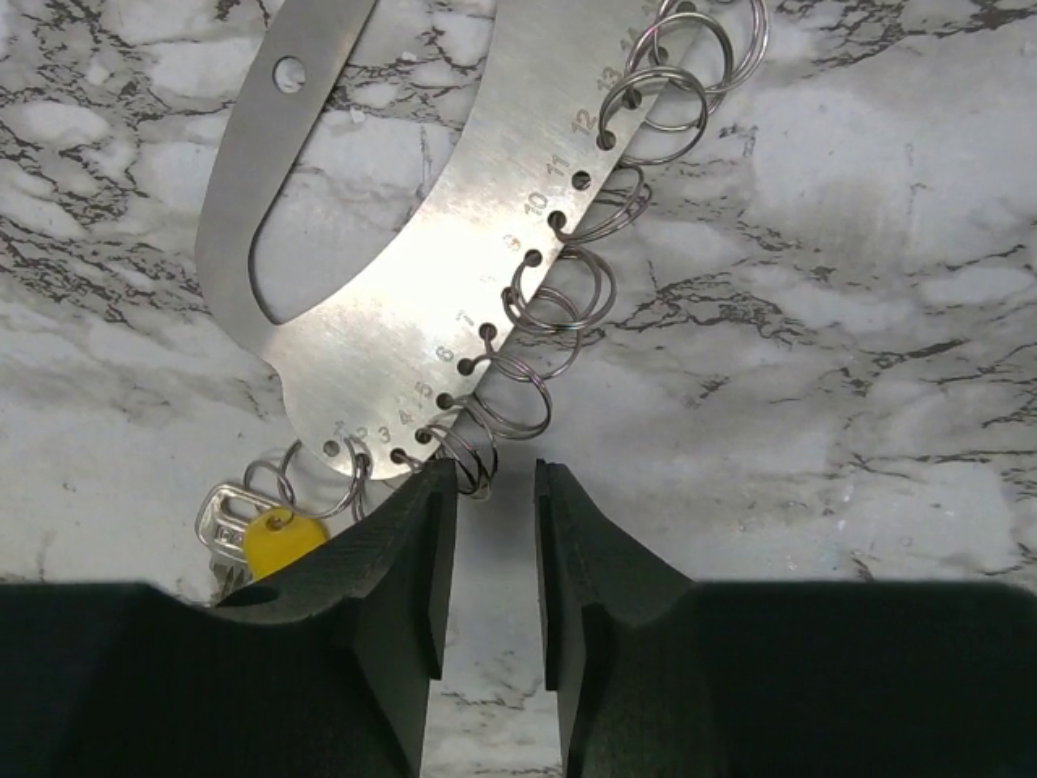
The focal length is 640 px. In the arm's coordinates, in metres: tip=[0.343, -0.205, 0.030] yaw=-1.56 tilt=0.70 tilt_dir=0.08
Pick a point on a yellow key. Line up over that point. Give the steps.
Yellow key: at (279, 538)
Where the gripper would land: (500, 461)
Gap right in the image ≈ -0.058 m
Gap up in the image ≈ -0.021 m
Image right, in the arm's axes = (cos(yaw), sin(yaw)) = (cos(-1.56), sin(-1.56)) = (0.011, -1.000)
Image up, in the arm's axes = (-sin(yaw), cos(yaw)) = (1.000, 0.011)
Move = gap right × image right + gap up × image up = -0.058 × (0.011, -1.000) + (-0.021) × (1.000, 0.011) = (-0.022, 0.058) m
Goal = tip + move = (0.343, -0.205) + (-0.022, 0.058) = (0.321, -0.147) m
Length of the move = √((-0.022)² + 0.058²) = 0.062 m
Lined up to begin with (within 0.02 m)? 0.062 ≥ 0.02, so no
